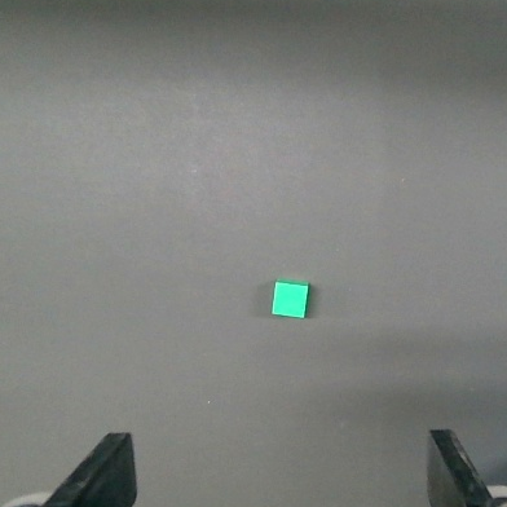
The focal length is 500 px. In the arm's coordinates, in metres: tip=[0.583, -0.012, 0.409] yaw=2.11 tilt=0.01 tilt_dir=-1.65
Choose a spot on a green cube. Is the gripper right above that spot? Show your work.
Green cube: at (290, 299)
Where the gripper would land: (309, 301)
Error right in the picture: about -0.022 m
Error up in the picture: about 0.005 m
Picture right, in the arm's axes = (cos(yaw), sin(yaw)) = (cos(2.11), sin(2.11)) = (-0.513, 0.858)
Picture up, in the arm's axes = (-sin(yaw), cos(yaw)) = (-0.858, -0.513)
Move = error right * picture right + error up * picture up = -0.022 * (-0.513, 0.858) + 0.005 * (-0.858, -0.513) = (0.007, -0.021) m
Target = tip + move = (0.583, -0.012) + (0.007, -0.021) = (0.590, -0.033) m
Length of the move = sqrt(0.007^2 + (-0.021)^2) = 0.022 m
Lined up (within 0.02 m)? 0.022 >= 0.02, so no
